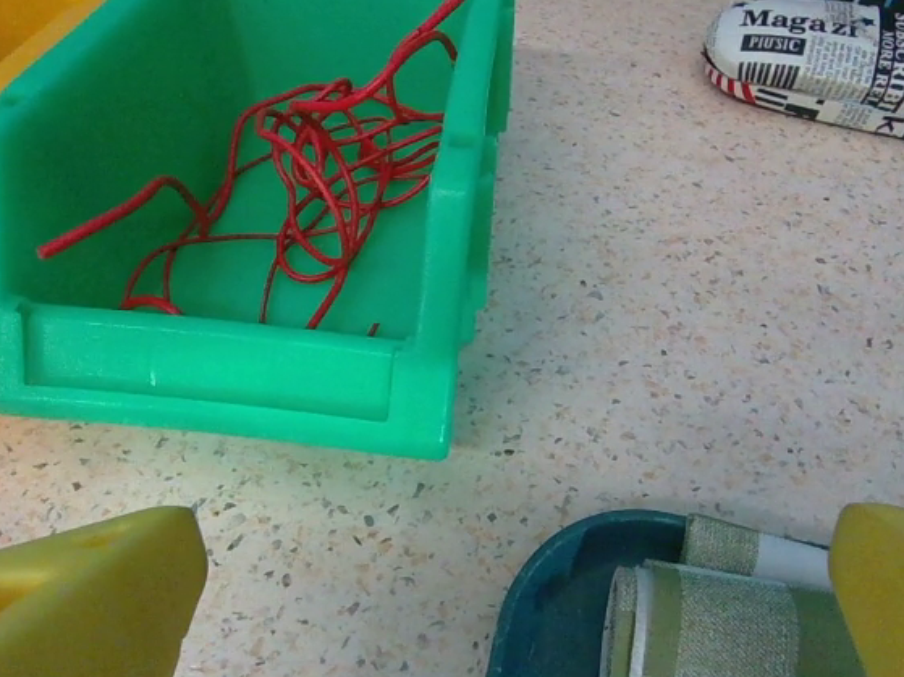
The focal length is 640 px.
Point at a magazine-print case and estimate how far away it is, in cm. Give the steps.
Location: (875, 55)
Edge pixels: (857, 128), (873, 7)
Size in pixels = √((873 - 857)² + (128 - 7)²) = 122 px
Physical size ≈ 5.8 cm
Distance = focal length · physical size / size in pixels = 640 · 5.8 / 122 = 30.4 cm
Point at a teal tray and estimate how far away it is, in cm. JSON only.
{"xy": [576, 621], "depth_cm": 15.0}
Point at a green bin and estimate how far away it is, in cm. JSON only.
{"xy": [230, 370], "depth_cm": 15.2}
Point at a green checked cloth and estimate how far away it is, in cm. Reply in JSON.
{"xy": [713, 627], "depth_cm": 13.5}
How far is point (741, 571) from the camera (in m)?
0.146
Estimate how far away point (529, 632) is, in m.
0.147
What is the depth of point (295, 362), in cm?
15.1
